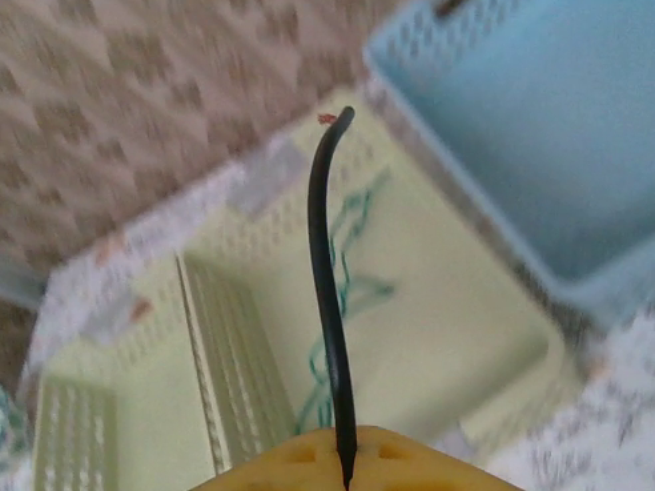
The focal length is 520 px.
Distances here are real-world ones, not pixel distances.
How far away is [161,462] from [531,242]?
38.1 cm

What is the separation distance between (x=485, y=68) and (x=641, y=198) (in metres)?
0.190

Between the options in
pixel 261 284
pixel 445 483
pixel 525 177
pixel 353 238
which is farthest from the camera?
pixel 261 284

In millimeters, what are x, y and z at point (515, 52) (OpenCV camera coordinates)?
(159, -163, 438)

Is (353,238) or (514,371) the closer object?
(514,371)

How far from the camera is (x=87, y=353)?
532 mm

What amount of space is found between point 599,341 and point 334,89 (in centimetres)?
39.7

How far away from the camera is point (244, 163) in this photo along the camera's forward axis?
63.6cm

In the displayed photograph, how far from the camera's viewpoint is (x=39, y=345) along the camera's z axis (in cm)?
76.0

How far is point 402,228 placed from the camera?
1.406 ft

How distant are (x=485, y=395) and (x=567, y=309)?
0.246ft

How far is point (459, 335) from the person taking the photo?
0.353 m

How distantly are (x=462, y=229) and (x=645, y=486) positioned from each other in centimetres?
16.2

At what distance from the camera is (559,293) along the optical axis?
0.244 meters

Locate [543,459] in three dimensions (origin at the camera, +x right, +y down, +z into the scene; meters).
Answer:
(0.124, 0.123, 0.290)

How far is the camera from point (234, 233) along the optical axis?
476mm

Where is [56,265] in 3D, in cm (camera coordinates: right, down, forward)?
(-44.6, 3.3, 86.2)

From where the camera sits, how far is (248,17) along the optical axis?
0.514 m

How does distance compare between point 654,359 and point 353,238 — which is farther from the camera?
point 353,238

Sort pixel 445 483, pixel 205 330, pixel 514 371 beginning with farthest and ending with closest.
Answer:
pixel 205 330 > pixel 514 371 > pixel 445 483

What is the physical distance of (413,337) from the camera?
0.376 meters

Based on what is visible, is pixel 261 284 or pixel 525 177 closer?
pixel 525 177

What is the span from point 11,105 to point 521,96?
0.545 meters
